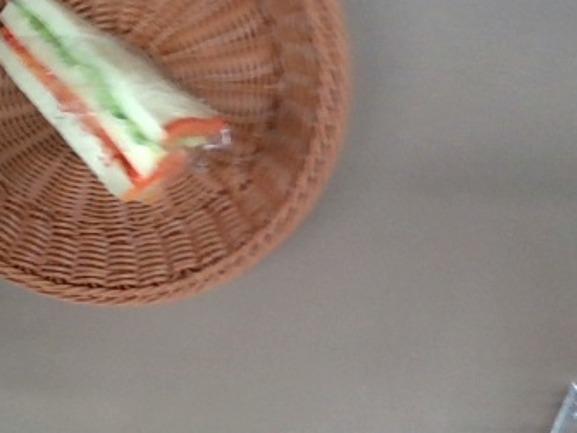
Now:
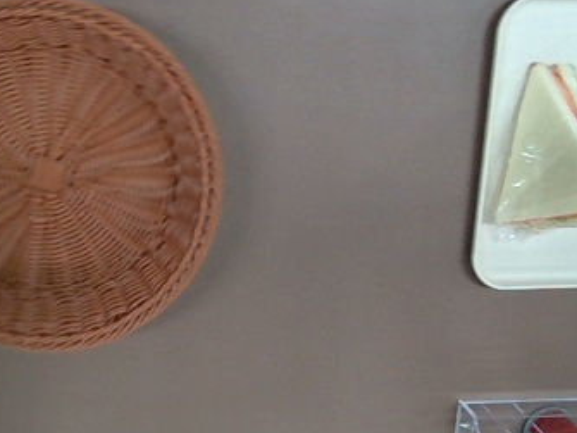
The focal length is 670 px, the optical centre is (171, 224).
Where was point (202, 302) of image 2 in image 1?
[285, 252]
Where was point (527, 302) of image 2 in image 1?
out of view
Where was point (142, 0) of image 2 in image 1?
out of view
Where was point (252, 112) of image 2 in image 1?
[390, 18]
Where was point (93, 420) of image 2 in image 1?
[139, 368]
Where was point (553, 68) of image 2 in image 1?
out of view
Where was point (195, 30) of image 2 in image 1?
out of view
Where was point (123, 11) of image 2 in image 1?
out of view
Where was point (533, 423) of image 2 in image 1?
out of view
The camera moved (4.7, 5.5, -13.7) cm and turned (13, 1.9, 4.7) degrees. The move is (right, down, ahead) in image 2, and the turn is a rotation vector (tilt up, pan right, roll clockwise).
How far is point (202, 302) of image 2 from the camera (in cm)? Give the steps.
Match in image 1: (285, 252)
Lens distortion: small
Corrected for the turn = (285, 252) rotated by (-13, -1.9, -4.7) degrees = (274, 399)
Disparity in y = 399 - 302 = 97 px
Pixels from centre = 399 - 224 = 175 px
Depth = (focal length · move down - pixels from centre · move ahead) / disparity = (670 · 5.5 - 175 · (-13.7)) / 97 = (3685 - (-2397.5)) / 97 = 6082.5 / 97 = 62.7 cm
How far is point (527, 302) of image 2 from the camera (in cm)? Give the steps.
Match in image 1: out of view, so can't triangulate
Depth by eye ≈ 64.0 cm
